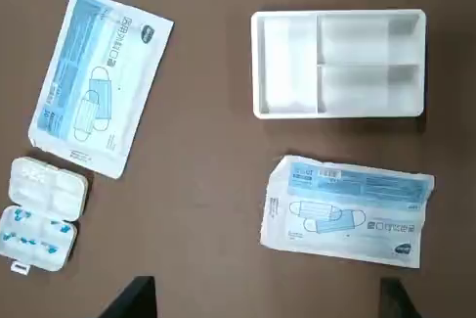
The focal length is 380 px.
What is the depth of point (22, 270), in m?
0.573
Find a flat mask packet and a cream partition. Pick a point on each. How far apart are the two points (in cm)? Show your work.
Flat mask packet: pixel (347, 208), depth: about 56.0 cm
Cream partition: pixel (339, 65), depth: about 54.5 cm
Offset in the image plane: about 20.9 cm
Depth offset = 56.0 - 54.5 = 1.5 cm
Straight-line distance = sqrt(offset in the image plane^2 + depth offset^2) = sqrt(20.9^2 + 1.5^2) = 21.0 cm
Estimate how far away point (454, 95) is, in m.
0.554
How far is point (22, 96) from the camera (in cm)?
55.7
